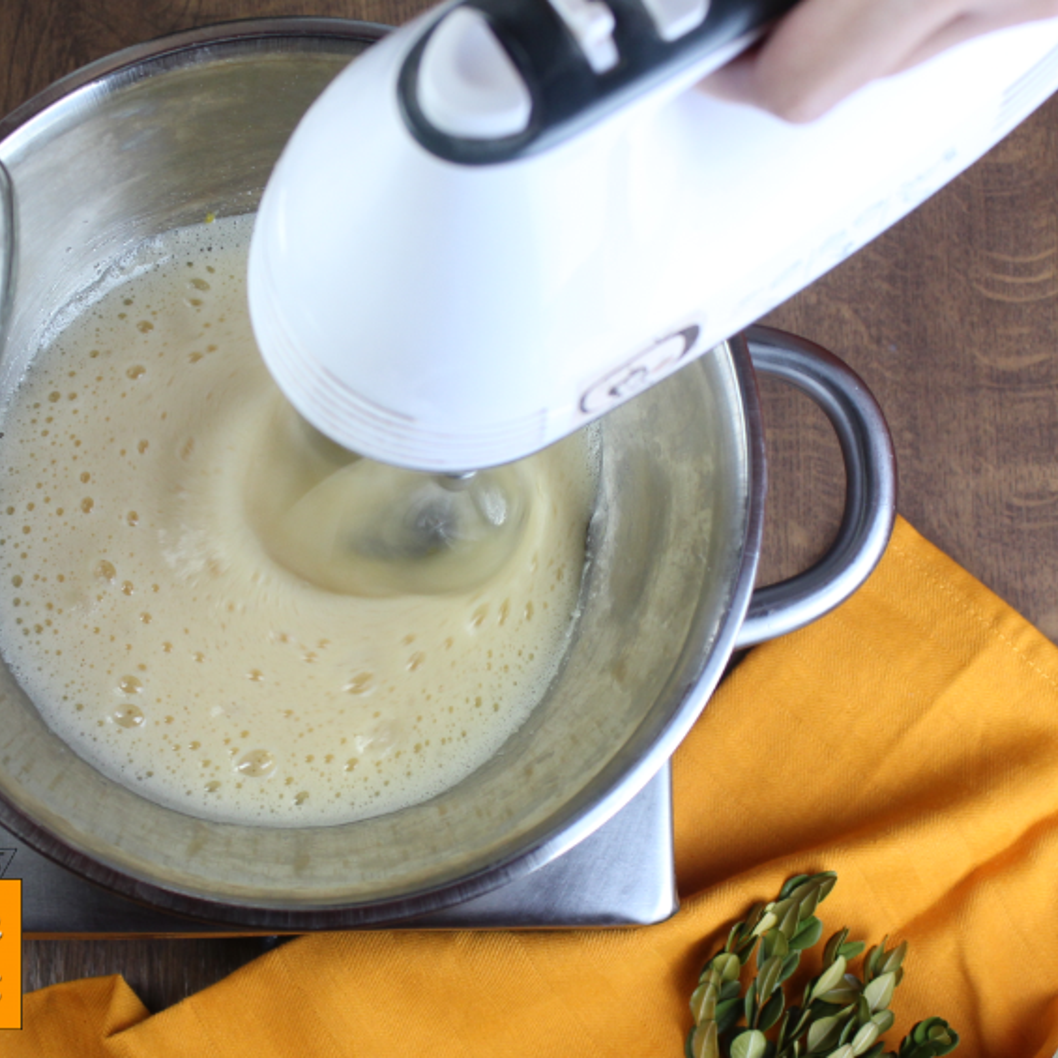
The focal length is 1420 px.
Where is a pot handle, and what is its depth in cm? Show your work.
Position in the image: (860, 487)
Edges: (822, 615), (834, 356)
Size in pixels = √((834 - 822)² + (615 - 356)²) = 259 px
Actual size ≈ 7.1 cm
Depth = focal length × actual size / size in pixels = 1420 × 7.1 / 259 = 38.9 cm
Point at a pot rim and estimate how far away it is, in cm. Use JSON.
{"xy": [360, 909], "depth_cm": 35.2}
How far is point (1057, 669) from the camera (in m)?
0.487
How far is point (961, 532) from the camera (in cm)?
49.8
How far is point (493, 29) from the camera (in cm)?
24.2
